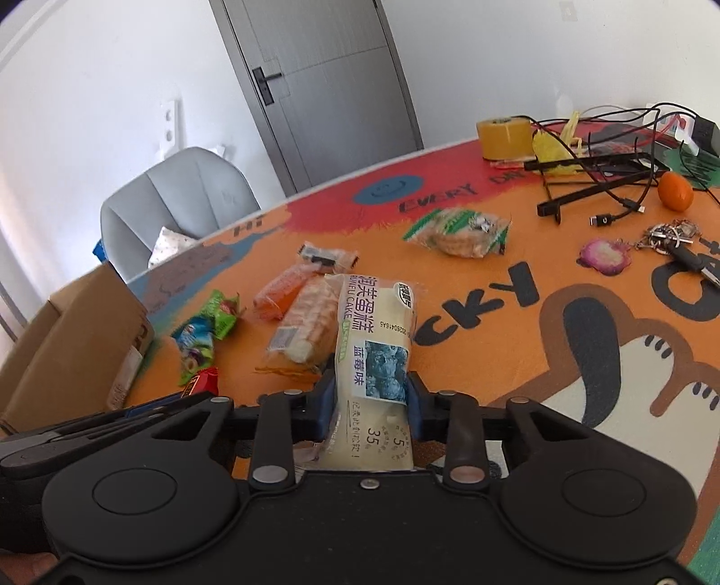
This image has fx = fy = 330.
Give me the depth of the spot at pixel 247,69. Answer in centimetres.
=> 144.0 centimetres.
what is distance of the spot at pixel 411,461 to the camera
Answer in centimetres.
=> 11.7 centimetres.
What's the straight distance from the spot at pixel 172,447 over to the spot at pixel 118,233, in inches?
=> 38.0 inches.
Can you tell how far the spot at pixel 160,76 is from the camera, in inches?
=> 51.2 inches.
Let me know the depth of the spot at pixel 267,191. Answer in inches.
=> 73.7 inches.
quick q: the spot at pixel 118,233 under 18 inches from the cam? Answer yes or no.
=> No.
